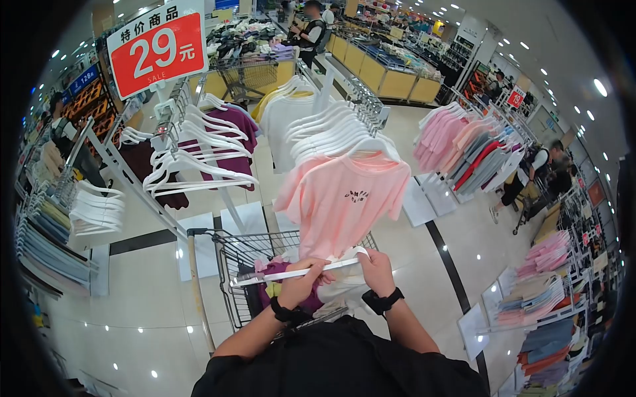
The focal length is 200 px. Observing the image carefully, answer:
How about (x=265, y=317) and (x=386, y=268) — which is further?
(x=386, y=268)

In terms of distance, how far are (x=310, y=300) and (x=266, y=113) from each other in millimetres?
1004

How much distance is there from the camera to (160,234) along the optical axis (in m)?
1.208

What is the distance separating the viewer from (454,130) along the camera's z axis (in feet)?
4.281

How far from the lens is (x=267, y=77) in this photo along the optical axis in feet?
6.754

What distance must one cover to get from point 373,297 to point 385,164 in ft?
1.349

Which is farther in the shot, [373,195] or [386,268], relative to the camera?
[373,195]

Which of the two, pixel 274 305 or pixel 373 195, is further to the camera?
pixel 373 195

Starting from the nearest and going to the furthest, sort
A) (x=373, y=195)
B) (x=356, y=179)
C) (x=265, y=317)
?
(x=265, y=317), (x=356, y=179), (x=373, y=195)

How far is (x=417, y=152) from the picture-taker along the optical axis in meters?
1.729

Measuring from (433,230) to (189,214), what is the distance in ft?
8.457

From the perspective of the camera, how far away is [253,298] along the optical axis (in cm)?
80.4

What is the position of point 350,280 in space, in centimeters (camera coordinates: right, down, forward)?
(7.5, 20.8, 53.1)

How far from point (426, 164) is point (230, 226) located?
1.832m

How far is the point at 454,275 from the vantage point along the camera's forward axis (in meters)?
1.769

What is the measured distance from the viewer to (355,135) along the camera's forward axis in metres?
0.552

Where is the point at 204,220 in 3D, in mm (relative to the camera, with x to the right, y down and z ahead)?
(-1049, 144, 1587)

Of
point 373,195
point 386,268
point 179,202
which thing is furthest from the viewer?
point 179,202

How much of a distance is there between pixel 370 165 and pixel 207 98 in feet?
2.720

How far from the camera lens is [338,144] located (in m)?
0.564

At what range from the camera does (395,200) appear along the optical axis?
0.801 meters

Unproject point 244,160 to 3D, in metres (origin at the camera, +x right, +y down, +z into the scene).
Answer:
(-0.472, -0.267, 1.146)

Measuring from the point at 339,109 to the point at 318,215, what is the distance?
1.263 ft
